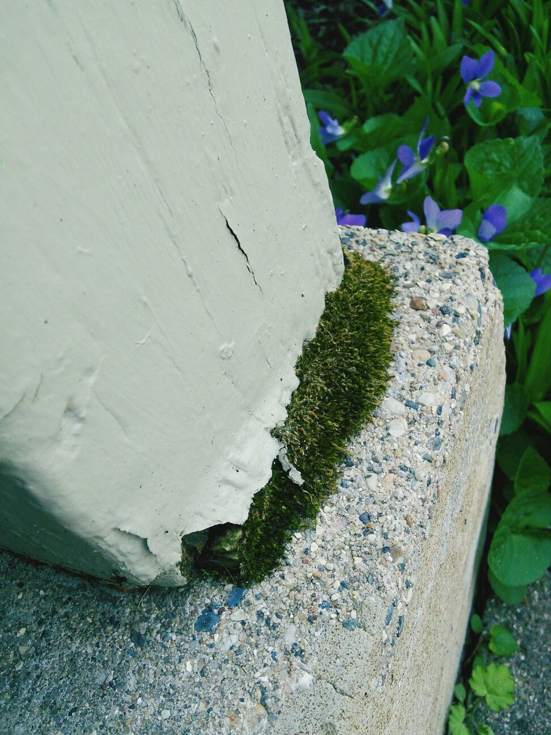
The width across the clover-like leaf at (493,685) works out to 2 cm.
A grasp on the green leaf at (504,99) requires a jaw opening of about 3 cm.
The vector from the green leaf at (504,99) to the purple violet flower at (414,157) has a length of 6 cm.
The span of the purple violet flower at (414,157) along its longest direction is 3 cm.
